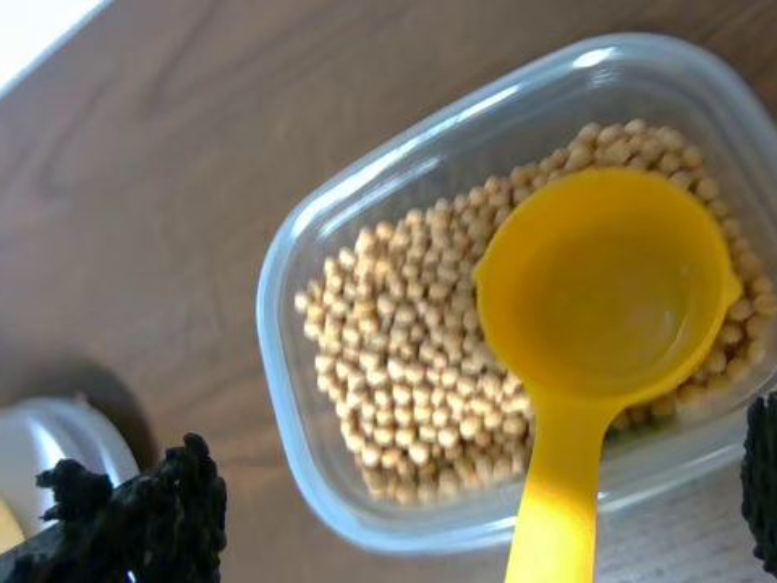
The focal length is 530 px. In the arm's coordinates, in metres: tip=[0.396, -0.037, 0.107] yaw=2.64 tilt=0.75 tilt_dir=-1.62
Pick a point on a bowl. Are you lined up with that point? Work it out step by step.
Bowl: at (619, 78)
Spot straight below the gripper: (521, 463)
Error right in the image ≈ 0.028 m
Error up in the image ≈ 0.104 m
Image right, in the arm's axes = (cos(yaw), sin(yaw)) = (cos(2.64), sin(2.64)) = (-0.877, 0.481)
Image up, in the arm's axes = (-sin(yaw), cos(yaw)) = (-0.481, -0.877)
Move = error right · image right + error up · image up = 0.028 · (-0.877, 0.481) + 0.104 · (-0.481, -0.877) = (-0.075, -0.078) m
Target = tip + move = (0.396, -0.037) + (-0.075, -0.078) = (0.321, -0.115) m
Distance to move = √((-0.075)² + (-0.078)²) = 0.108 m
Lined up (within 0.02 m)? 0.108 ≥ 0.02, so no
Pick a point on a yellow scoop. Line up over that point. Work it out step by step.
Yellow scoop: at (607, 284)
Spot straight below the gripper: (521, 463)
Error right in the image ≈ 0.021 m
Error up in the image ≈ 0.048 m
Image right, in the arm's axes = (cos(yaw), sin(yaw)) = (cos(2.64), sin(2.64)) = (-0.877, 0.481)
Image up, in the arm's axes = (-sin(yaw), cos(yaw)) = (-0.481, -0.877)
Move = error right · image right + error up · image up = 0.021 · (-0.877, 0.481) + 0.048 · (-0.481, -0.877) = (-0.042, -0.032) m
Target = tip + move = (0.396, -0.037) + (-0.042, -0.032) = (0.354, -0.069) m
Distance to move = √((-0.042)² + (-0.032)²) = 0.053 m
Lined up to begin with (within 0.02 m)? 0.053 ≥ 0.02, so no
